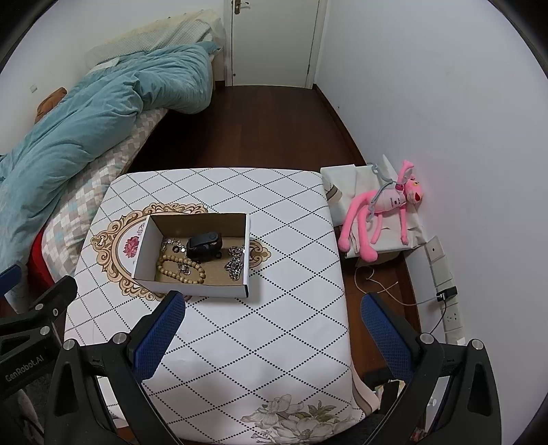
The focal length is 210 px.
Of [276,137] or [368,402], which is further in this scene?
[276,137]

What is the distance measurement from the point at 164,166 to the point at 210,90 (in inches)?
25.60

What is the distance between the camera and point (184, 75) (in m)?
0.834

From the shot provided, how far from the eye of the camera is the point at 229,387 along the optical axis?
254 mm

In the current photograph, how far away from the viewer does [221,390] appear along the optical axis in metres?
0.251

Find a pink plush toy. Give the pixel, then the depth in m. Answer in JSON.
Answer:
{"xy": [384, 209], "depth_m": 0.745}

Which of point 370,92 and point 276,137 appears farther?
point 276,137

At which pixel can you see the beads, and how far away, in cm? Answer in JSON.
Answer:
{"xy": [171, 267], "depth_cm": 34.8}

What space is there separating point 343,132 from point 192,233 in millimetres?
1414

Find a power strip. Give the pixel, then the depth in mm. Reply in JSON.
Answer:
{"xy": [445, 284], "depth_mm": 536}

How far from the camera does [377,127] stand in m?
0.927

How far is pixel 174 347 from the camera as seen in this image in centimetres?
27.8

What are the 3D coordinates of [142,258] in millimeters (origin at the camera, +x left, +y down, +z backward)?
(210, 43, -294)

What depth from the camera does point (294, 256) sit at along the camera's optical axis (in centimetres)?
38.1

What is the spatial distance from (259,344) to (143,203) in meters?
0.389

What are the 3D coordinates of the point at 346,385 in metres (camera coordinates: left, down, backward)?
(-0.121, 0.249, -0.261)

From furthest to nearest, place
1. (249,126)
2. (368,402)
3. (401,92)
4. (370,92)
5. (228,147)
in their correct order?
(249,126)
(228,147)
(370,92)
(401,92)
(368,402)

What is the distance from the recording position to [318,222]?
423mm

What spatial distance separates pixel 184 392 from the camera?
24.0 cm

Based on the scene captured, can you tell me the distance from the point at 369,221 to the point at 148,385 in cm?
82.0
